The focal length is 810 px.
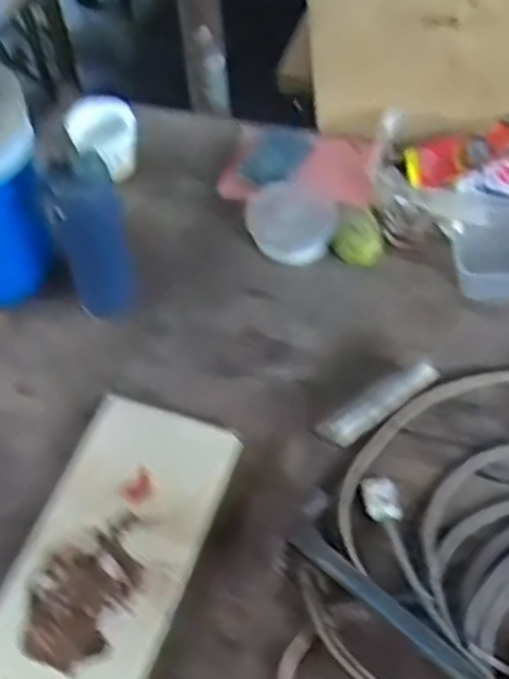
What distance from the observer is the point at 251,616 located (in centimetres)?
77.9

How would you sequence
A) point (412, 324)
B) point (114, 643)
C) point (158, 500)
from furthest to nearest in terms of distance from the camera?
point (412, 324) > point (158, 500) > point (114, 643)

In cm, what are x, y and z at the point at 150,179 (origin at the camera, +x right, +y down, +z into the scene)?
(-14.8, -22.6, 113.9)

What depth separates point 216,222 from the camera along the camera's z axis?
43.32 inches

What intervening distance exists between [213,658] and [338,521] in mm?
185

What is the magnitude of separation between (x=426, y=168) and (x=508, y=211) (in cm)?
11.7

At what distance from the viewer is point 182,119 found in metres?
1.156

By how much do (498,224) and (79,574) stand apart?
67.8 cm

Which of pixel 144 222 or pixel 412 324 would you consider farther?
pixel 144 222

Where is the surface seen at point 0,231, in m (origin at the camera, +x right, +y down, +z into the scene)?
(-0.300, -0.127, 0.935)

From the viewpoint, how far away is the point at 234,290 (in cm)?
105.9

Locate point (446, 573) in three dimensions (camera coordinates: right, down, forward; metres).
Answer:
(0.181, 0.223, 0.779)

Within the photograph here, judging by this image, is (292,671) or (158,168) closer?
(292,671)

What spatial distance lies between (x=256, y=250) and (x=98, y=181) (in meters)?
0.270

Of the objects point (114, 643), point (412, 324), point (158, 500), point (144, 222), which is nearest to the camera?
point (114, 643)

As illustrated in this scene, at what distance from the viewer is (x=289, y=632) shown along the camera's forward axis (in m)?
0.763

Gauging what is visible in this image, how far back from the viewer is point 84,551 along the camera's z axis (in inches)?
31.07

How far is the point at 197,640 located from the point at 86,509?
0.173m

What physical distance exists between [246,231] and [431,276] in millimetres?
245

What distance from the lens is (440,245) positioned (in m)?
1.057

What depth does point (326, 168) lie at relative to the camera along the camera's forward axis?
45.56 inches

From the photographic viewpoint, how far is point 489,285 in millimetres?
994

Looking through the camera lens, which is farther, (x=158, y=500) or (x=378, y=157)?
(x=378, y=157)
